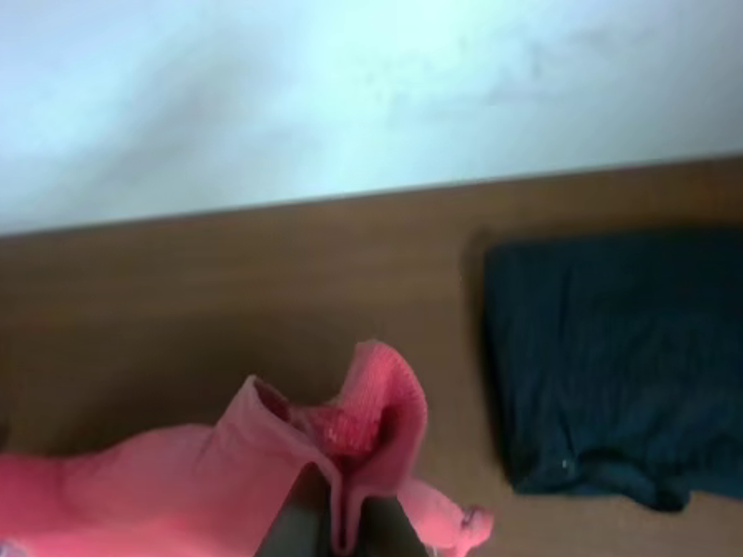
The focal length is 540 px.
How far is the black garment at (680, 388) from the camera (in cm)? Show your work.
Physical size ≈ 24.6 cm
Edge pixels: (666, 230), (690, 490)
Apparent size = sqrt((690 - 666)^2 + (490 - 230)^2) = 261 px
Depth = focal length * physical size / apparent size = 540 * 24.6 / 261 = 50.9 cm
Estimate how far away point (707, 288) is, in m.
0.494
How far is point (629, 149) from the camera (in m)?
0.600
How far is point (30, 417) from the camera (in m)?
0.650
